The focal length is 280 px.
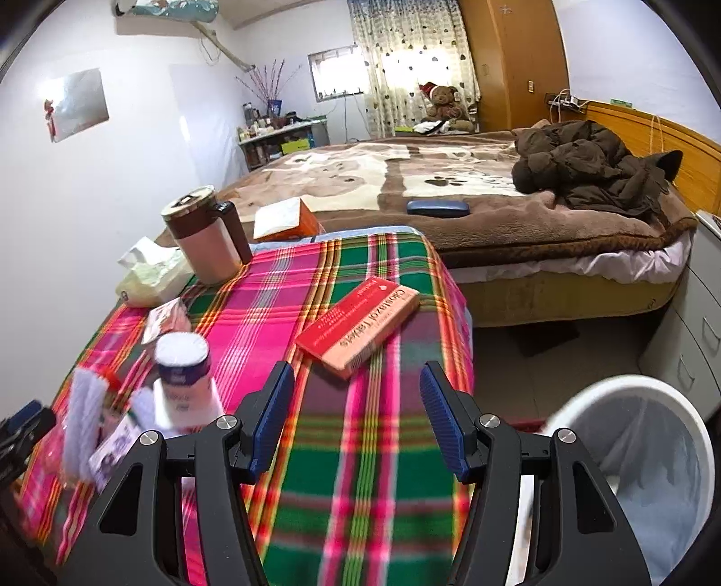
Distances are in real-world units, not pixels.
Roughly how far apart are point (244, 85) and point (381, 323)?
2823mm

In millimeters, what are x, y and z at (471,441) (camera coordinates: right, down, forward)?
(34, 41, 68)

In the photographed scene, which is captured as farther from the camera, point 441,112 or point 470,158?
point 441,112

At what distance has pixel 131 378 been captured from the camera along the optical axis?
0.798ft

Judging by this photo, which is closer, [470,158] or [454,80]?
[470,158]

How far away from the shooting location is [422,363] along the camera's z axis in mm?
209

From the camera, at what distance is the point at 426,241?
357mm

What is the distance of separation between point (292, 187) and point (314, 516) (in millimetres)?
971

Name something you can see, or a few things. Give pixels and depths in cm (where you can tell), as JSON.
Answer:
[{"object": "red box", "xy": [361, 327], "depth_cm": 23.0}, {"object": "fuzzy roll", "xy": [84, 414]}, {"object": "bed", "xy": [406, 198], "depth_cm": 66.4}, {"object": "brown jacket", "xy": [590, 167]}, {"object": "white bin", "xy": [631, 473]}, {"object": "white carton", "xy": [185, 383], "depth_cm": 16.7}]

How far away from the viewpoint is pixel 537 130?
64.2cm

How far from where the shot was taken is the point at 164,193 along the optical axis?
4.291 feet

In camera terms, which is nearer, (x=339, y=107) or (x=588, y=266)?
(x=588, y=266)

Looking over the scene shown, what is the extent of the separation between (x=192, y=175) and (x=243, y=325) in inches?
71.18

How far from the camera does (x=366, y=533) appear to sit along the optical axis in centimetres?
11.9

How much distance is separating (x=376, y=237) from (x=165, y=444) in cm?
33.9

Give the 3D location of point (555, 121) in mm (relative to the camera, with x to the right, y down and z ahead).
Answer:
(1272, -1125, 1122)

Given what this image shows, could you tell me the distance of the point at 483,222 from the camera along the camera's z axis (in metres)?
0.480

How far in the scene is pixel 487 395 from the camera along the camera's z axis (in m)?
0.658
